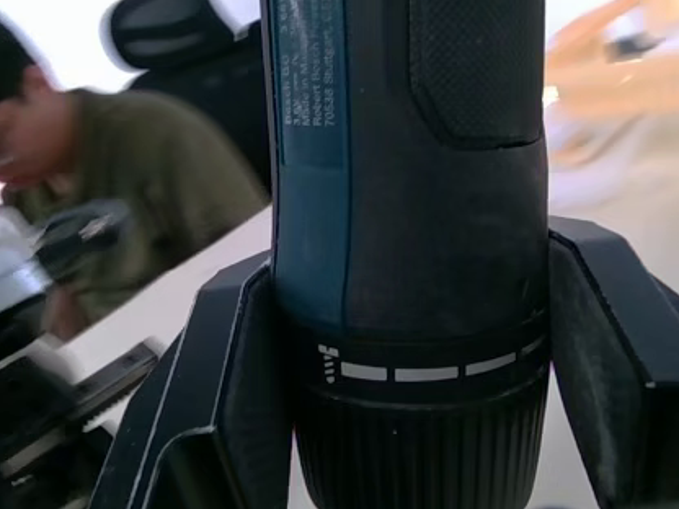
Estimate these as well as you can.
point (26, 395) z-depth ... 19.6cm
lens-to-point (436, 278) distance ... 7.4cm
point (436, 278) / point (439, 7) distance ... 3.0cm
